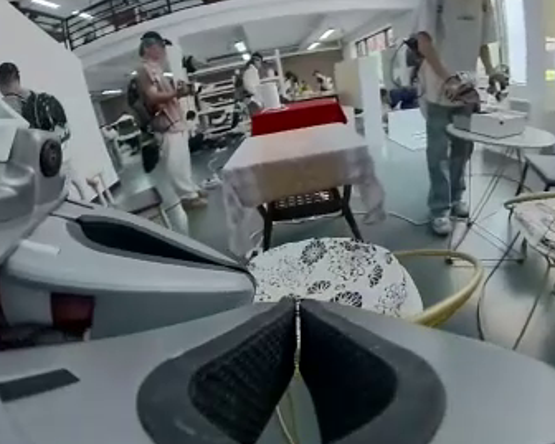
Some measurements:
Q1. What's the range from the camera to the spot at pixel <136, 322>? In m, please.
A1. 0.07 meters.

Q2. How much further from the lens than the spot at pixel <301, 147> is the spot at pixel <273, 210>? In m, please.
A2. 0.24 meters.

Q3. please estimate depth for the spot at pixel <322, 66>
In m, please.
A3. 4.75 meters.

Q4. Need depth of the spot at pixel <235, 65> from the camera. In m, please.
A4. 4.48 meters.

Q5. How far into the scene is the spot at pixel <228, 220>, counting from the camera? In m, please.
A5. 1.10 meters.

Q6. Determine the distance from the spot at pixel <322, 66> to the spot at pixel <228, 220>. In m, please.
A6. 5.15 meters.

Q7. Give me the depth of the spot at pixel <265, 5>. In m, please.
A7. 3.40 meters.

